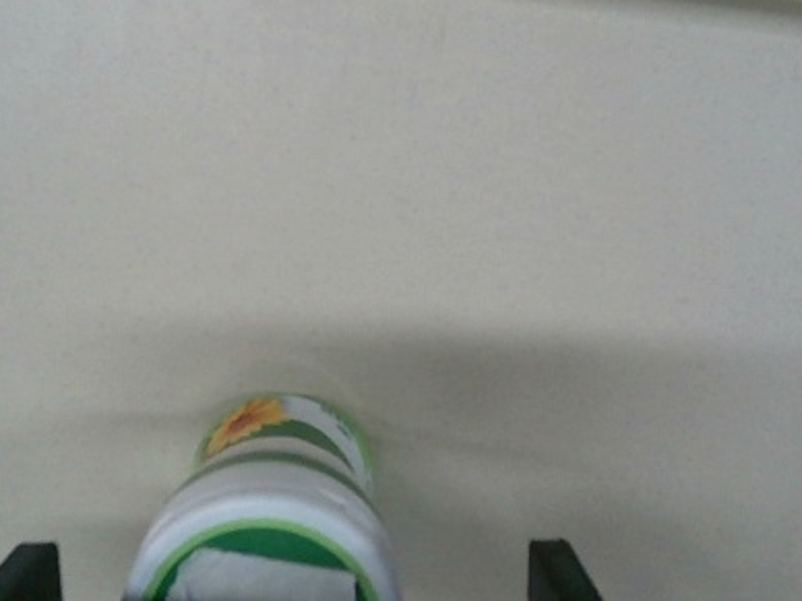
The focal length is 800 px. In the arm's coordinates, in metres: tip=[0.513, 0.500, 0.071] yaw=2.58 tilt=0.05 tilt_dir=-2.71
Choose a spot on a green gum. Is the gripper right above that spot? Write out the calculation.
Green gum: at (271, 599)
Going straight down, the gripper lands at: (298, 547)
Gap right in the picture ≈ -0.005 m
Gap up in the picture ≈ -0.007 m
Picture right, in the arm's axes = (cos(yaw), sin(yaw)) = (cos(2.58), sin(2.58)) = (-0.846, 0.533)
Picture up, in the arm's axes = (-sin(yaw), cos(yaw)) = (-0.533, -0.846)
Move = gap right * picture right + gap up * picture up = -0.005 * (-0.846, 0.533) + (-0.007) * (-0.533, -0.846) = (0.008, 0.003) m
Target = tip + move = (0.513, 0.500) + (0.008, 0.003) = (0.521, 0.503) m
Length of the move = sqrt(0.008^2 + 0.003^2) = 0.009 m
Lined up (within 0.02 m)? 0.009 < 0.02, so yes
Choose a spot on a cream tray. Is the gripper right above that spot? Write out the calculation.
Cream tray: at (300, 89)
Going straight down, the gripper lands at: (298, 547)
Gap right in the picture ≈ 0.000 m
Gap up in the picture ≈ 0.098 m
Picture right, in the arm's axes = (cos(yaw), sin(yaw)) = (cos(2.58), sin(2.58)) = (-0.846, 0.533)
Picture up, in the arm's axes = (-sin(yaw), cos(yaw)) = (-0.533, -0.846)
Move = gap right * picture right + gap up * picture up = 0.000 * (-0.846, 0.533) + 0.098 * (-0.533, -0.846) = (-0.052, -0.083) m
Target = tip + move = (0.513, 0.500) + (-0.052, -0.083) = (0.461, 0.417) m
Length of the move = sqrt((-0.052)^2 + (-0.083)^2) = 0.098 m
Lined up (within 0.02 m)? 0.098 >= 0.02, so no
